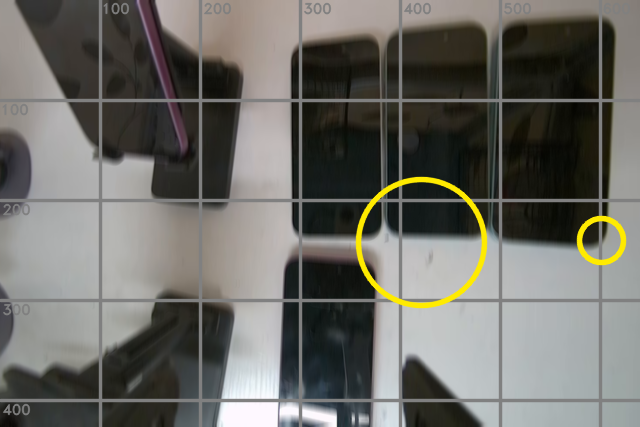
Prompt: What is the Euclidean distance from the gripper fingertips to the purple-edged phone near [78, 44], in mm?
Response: 181

